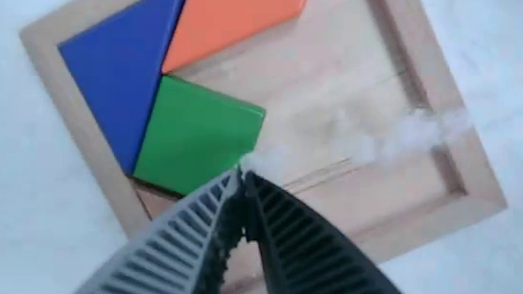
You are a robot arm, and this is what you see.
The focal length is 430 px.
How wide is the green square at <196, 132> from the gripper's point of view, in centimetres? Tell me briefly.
Edge to edge, the green square at <196, 132> spans 3.4 cm.

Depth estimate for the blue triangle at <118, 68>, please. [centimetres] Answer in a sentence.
The range from the camera to the blue triangle at <118, 68> is 14.9 cm.

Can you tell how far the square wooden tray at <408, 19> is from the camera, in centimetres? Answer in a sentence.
The range from the camera to the square wooden tray at <408, 19> is 14.5 cm.

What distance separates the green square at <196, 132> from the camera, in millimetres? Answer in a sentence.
The z-distance from the camera to the green square at <196, 132> is 152 mm.

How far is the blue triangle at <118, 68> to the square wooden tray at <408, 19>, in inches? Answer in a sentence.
The distance from the blue triangle at <118, 68> to the square wooden tray at <408, 19> is 3.9 in.

